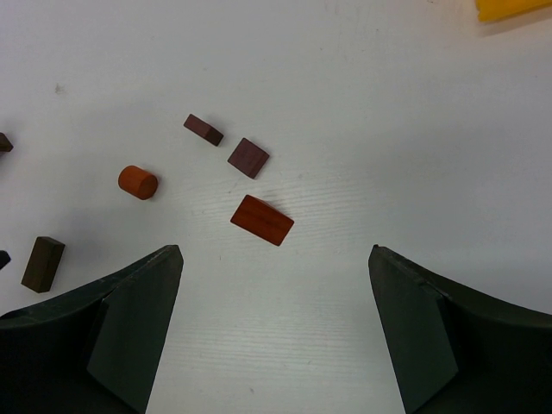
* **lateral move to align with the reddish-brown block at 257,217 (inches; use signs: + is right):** -0.6
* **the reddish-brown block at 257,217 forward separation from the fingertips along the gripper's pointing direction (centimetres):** 11.4
